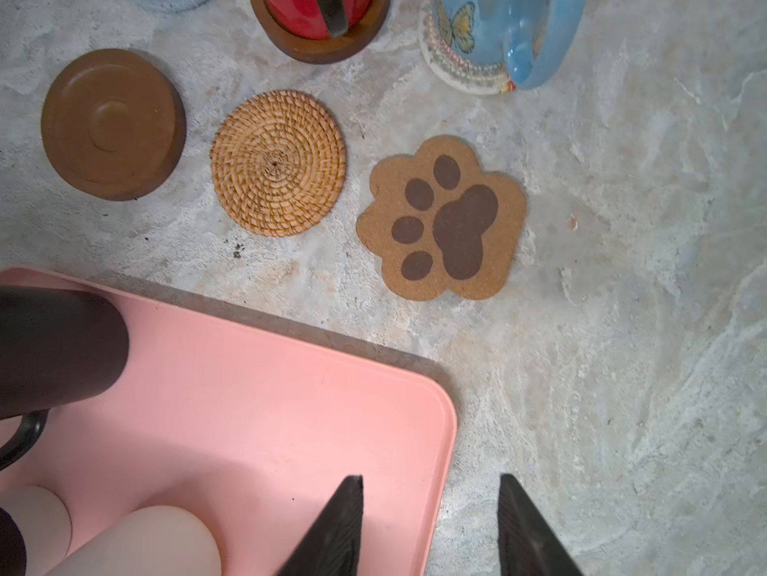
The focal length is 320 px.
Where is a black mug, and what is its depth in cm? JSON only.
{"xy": [53, 337], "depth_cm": 21.0}
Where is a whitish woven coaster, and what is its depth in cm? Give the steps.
Position in the image: (277, 154)
Endpoints: (247, 101), (310, 227)
Span in the image = √((310 − 247)² + (227 − 101)²) = 141 px
Physical span ≈ 10.7 cm
Distance from the camera = focal length × physical span ÷ span in the image = 320 × 10.7 ÷ 141 = 24.3 cm
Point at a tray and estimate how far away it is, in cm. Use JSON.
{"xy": [239, 416], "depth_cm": 25.2}
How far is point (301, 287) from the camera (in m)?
0.254
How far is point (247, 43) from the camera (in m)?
0.261
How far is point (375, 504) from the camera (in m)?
0.245
